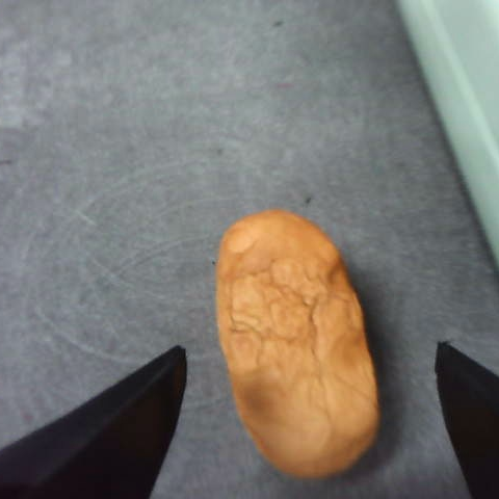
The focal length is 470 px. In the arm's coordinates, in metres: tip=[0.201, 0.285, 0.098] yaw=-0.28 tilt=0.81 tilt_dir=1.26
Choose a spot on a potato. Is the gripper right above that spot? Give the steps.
Potato: pixel (294, 337)
Going straight down, the gripper lands at: (309, 377)
Offset right in the image ≈ -0.006 m
Offset up in the image ≈ 0.013 m
Image right, in the arm's axes = (cos(yaw), sin(yaw)) = (cos(-0.28), sin(-0.28)) = (0.961, -0.276)
Image up, in the arm's axes = (-sin(yaw), cos(yaw)) = (0.276, 0.961)
Move = offset right × image right + offset up × image up = -0.006 × (0.961, -0.276) + 0.013 × (0.276, 0.961) = (-0.002, 0.014) m
New position = tip + move = (0.201, 0.285) + (-0.002, 0.014) = (0.199, 0.299) m
Distance to move = √((-0.002)² + 0.014²) = 0.014 m
Lined up (within 0.02 m)? 0.014 < 0.02, so yes
